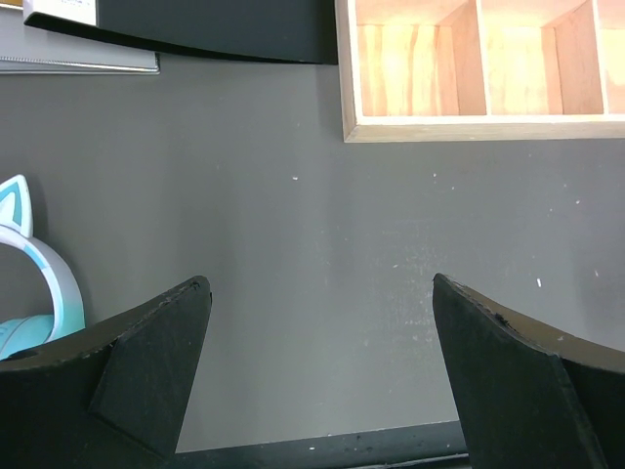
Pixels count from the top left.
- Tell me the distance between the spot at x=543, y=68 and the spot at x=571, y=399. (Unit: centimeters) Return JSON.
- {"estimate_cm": 40.1}
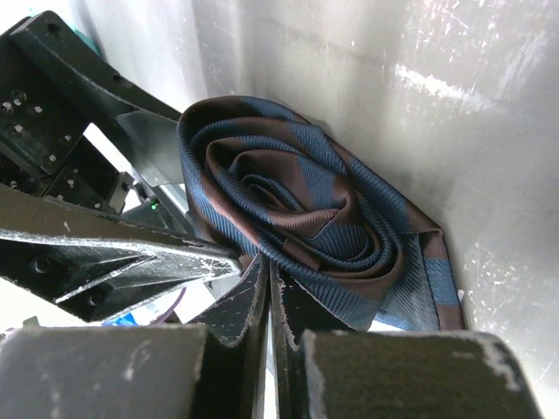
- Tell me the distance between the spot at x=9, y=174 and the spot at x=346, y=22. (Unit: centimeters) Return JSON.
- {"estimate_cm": 15.7}
